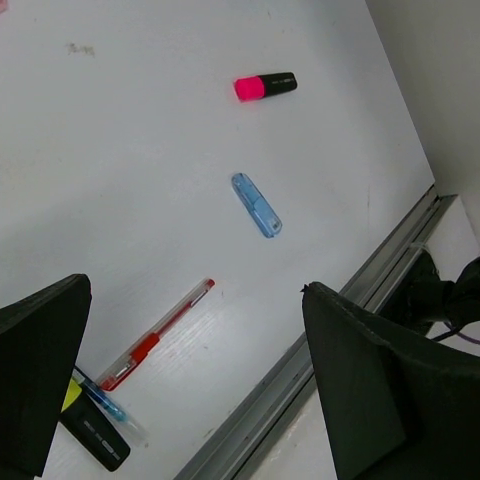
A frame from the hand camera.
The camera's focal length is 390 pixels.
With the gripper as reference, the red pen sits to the left.
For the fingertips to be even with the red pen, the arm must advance 7 cm.
